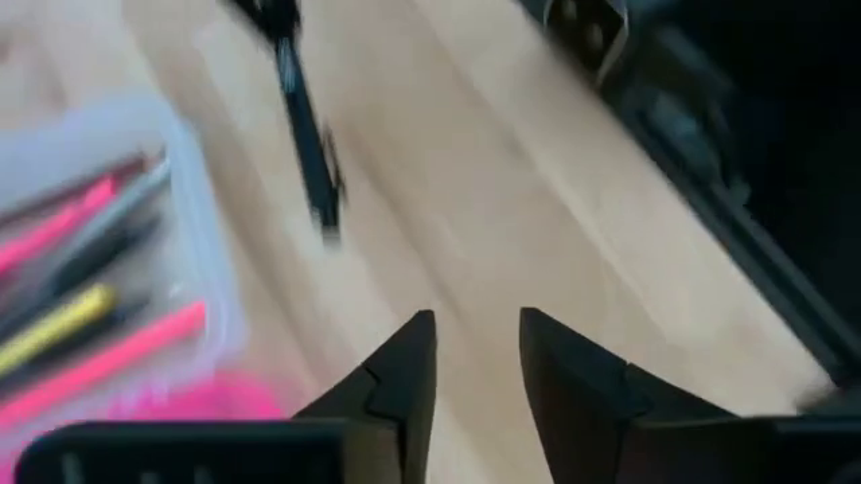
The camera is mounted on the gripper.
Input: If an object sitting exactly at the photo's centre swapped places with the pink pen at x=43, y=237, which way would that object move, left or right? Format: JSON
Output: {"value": "left"}
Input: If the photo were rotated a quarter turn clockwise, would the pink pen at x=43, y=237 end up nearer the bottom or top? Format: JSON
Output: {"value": "top"}
